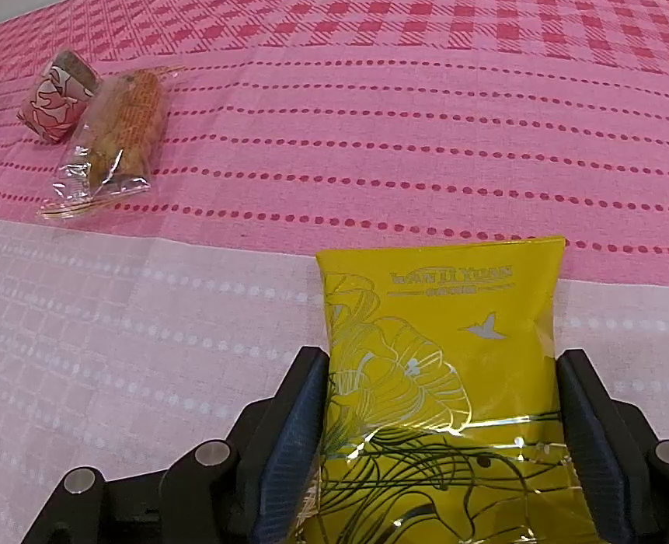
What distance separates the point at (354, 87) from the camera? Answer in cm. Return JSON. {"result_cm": 20.5}
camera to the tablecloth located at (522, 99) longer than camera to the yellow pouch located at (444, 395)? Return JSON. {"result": true}
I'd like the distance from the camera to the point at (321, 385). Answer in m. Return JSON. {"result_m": 0.105}
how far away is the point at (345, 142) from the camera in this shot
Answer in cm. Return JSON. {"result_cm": 18.3}
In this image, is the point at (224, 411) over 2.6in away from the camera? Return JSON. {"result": true}
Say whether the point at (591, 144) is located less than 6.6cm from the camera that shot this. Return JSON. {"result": false}
